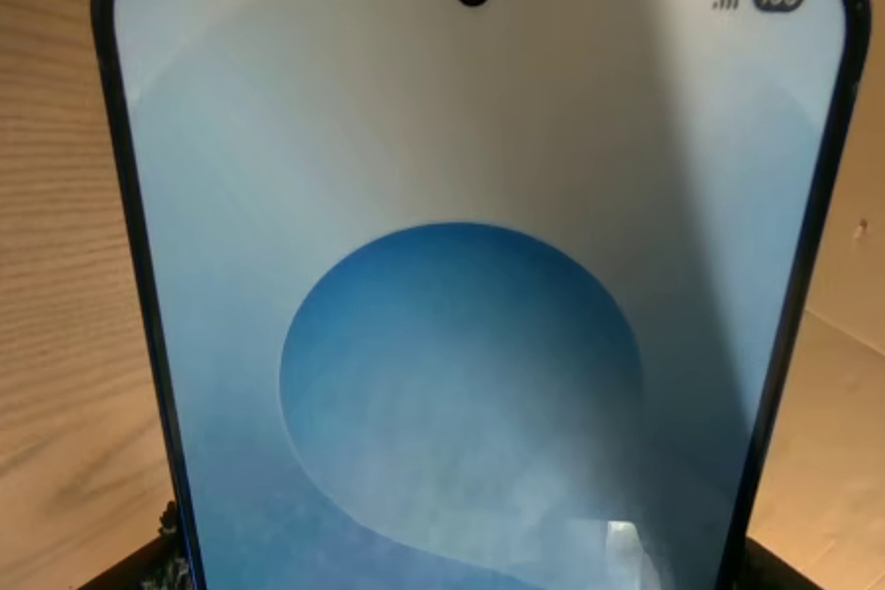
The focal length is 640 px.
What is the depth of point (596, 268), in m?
0.073
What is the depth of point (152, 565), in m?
0.081
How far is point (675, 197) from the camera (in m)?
0.069
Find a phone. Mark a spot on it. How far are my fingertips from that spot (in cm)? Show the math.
Where the fingertips would meet: at (456, 570), depth ~ 9.5 cm
Phone: at (478, 187), depth ~ 7.0 cm
Ahead = object depth - fingertip depth = 7.0 - 9.5 = -2.5 cm
Right of the fingertips ~ 0.3 cm
Down from the fingertips ~ -5.1 cm
Total distance = sqrt(ahead**2 + right**2 + down**2) = sqrt((-2.5)**2 + 0.3**2 + (-5.1)**2) = 5.7 cm
